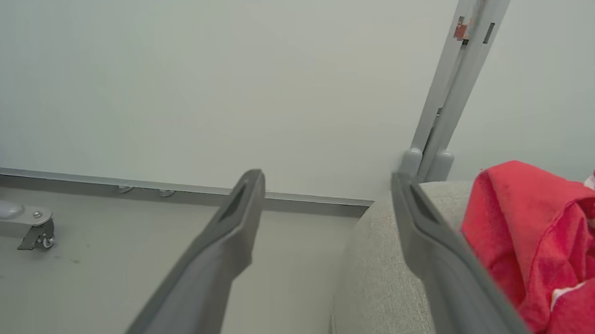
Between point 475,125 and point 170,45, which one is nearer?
point 170,45

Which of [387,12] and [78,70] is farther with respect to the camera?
[78,70]

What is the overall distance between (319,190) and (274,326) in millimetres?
296

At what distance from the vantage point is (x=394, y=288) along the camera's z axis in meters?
0.310

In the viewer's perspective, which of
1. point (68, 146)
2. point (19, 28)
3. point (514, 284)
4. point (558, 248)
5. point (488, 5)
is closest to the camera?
point (558, 248)

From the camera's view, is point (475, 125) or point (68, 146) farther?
point (68, 146)

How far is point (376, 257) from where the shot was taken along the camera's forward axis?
1.165 feet

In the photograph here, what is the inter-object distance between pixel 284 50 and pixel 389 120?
0.248 metres

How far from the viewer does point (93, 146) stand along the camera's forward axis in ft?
2.299

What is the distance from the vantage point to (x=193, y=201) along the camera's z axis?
825 mm

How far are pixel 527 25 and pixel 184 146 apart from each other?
2.272 feet

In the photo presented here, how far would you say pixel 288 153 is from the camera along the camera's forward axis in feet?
2.260

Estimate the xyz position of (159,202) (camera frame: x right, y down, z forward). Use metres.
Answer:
(-0.342, 0.087, 0.816)

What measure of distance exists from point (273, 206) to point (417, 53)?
496 millimetres

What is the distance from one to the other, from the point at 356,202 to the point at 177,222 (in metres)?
0.423

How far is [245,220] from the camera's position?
0.306 ft

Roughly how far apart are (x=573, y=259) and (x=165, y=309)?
0.791ft

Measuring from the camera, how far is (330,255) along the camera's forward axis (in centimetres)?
72.0

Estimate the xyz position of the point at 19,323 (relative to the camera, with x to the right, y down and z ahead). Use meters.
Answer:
(-0.474, 0.269, 0.559)

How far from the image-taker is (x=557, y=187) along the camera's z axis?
19.6 cm

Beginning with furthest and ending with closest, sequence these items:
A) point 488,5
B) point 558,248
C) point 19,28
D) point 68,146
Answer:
point 68,146 > point 19,28 > point 488,5 > point 558,248

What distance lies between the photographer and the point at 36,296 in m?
0.601

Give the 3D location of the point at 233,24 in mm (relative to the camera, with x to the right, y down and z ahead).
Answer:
(-109, -243, 538)
